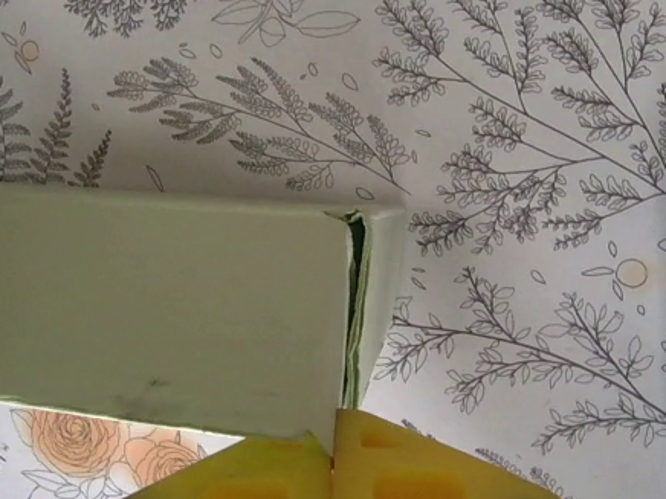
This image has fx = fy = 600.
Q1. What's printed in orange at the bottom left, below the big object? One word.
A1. Flowers

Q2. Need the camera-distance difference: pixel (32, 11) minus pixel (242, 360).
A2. 12.6 centimetres

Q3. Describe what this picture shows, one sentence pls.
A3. A pale green box with a split corner seam sits over a white surface printed with leafy branches and orange flowers, with yellow gripper fingers at the bottom edge.

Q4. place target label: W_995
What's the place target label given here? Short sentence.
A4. The place target label is W_995.

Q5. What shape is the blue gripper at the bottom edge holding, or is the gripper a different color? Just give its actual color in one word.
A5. Yellow

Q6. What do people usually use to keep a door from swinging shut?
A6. A doorstop

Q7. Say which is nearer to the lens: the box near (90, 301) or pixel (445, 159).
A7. The box near (90, 301)

